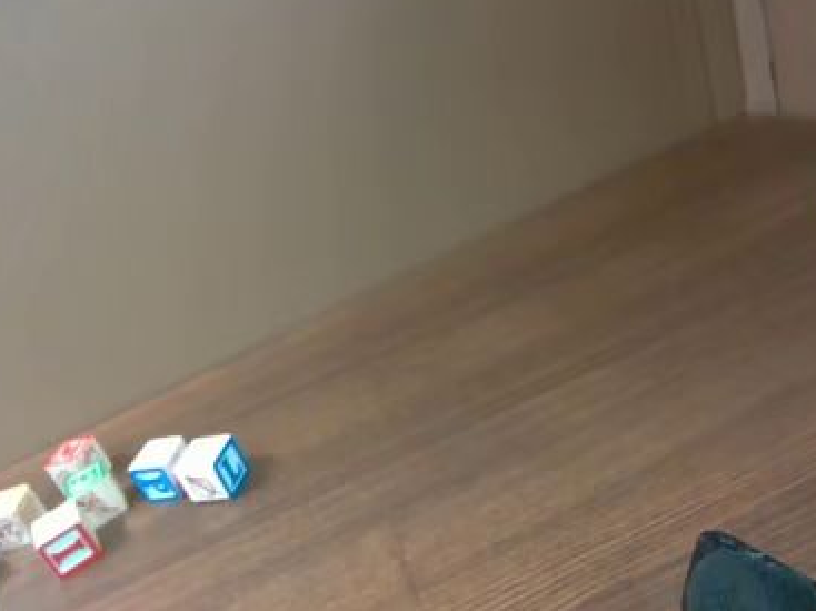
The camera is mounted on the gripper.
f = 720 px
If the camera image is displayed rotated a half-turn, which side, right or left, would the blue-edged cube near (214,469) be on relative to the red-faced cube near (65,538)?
left
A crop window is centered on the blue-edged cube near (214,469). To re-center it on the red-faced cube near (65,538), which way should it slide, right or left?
left
